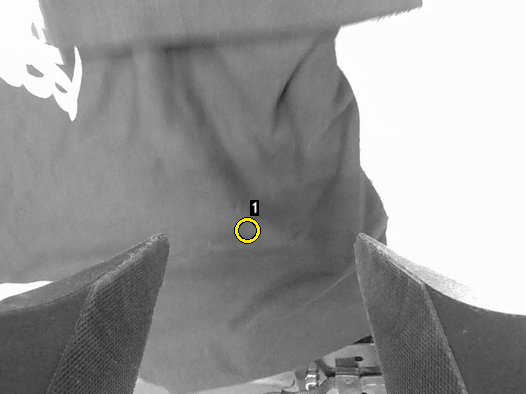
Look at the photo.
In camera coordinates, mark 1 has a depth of twenty centimetres.
